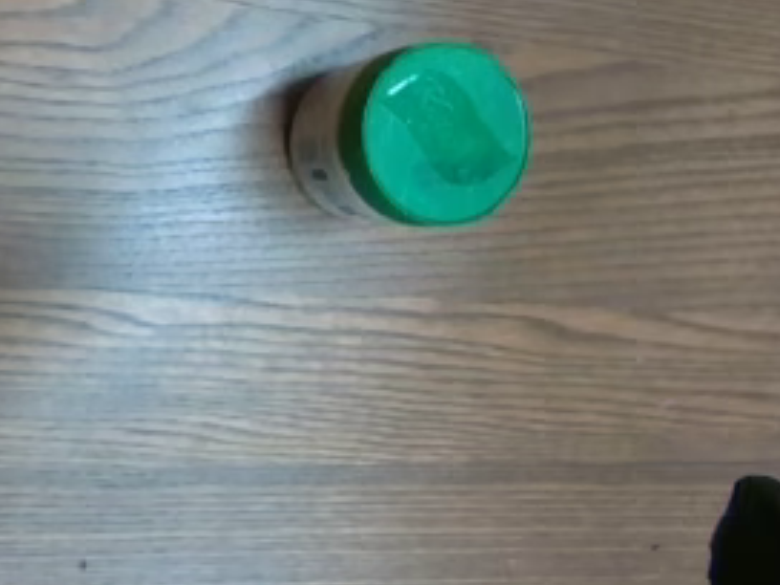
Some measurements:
the green-lidded jar - width ... 0.061 m.
longest side of the green-lidded jar ... 0.093 m.
the green-lidded jar camera depth ... 0.322 m.
